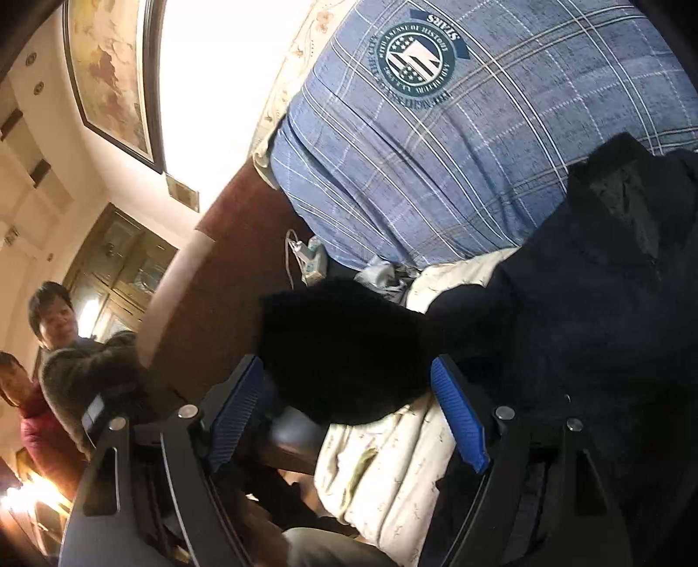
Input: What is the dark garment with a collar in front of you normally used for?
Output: It is normally worn on the upper body to keep warm.
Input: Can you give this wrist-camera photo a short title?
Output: Dark clothing between the gripper's jaws
Input: Not the pixel distance, the real one: how far is the cream floral sheet @ (384, 462) from the white charger @ (312, 257)? Use a full sentence.
Output: The estimated distance from the white charger @ (312, 257) to the cream floral sheet @ (384, 462) is 553 mm.
Input: More than 2000 mm between the camera and the white charger @ (312, 257)?
Output: no
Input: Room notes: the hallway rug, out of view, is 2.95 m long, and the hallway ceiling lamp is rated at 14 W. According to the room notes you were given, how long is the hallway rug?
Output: The hallway rug is 2.95 m long.
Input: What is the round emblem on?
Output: The blue plaid fabric
